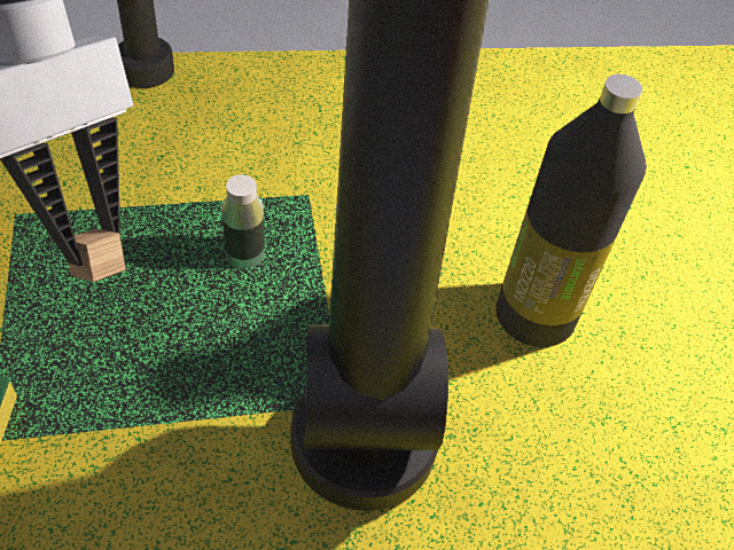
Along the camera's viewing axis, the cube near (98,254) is 74.3 centimeters out.
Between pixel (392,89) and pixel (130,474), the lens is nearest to pixel (392,89).
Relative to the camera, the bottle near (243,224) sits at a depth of 89.4 centimeters.
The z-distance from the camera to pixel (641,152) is 74.1 centimeters.
